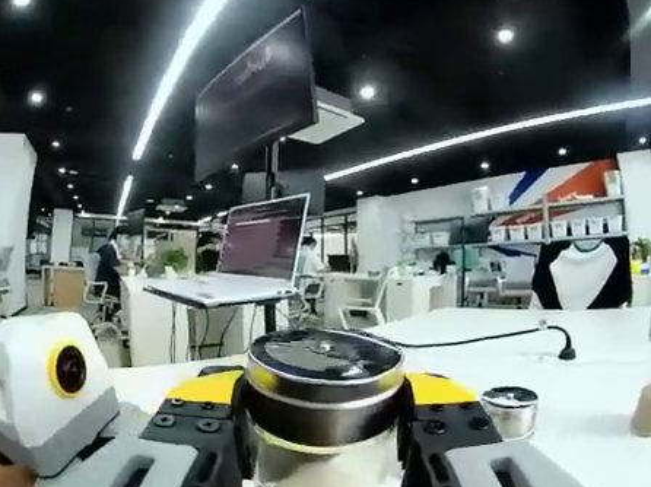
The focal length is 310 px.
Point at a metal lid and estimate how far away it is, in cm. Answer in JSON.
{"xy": [505, 397], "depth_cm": 16.0}
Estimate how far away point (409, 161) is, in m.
5.072
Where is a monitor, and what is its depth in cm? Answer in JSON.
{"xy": [262, 231], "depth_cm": 84.7}
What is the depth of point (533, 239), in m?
3.987
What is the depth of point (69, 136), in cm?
342.4
